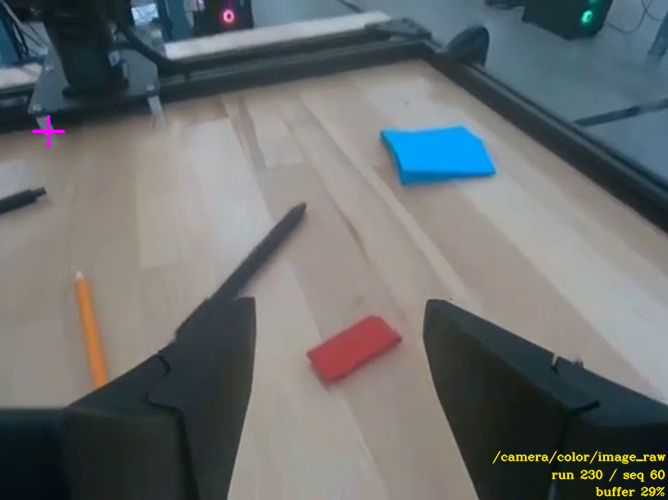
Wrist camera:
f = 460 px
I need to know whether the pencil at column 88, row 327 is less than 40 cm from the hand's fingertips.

yes

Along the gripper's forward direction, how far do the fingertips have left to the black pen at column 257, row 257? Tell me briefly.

17.2 cm.

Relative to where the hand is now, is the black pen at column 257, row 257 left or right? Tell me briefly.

Pretty sure it's left.

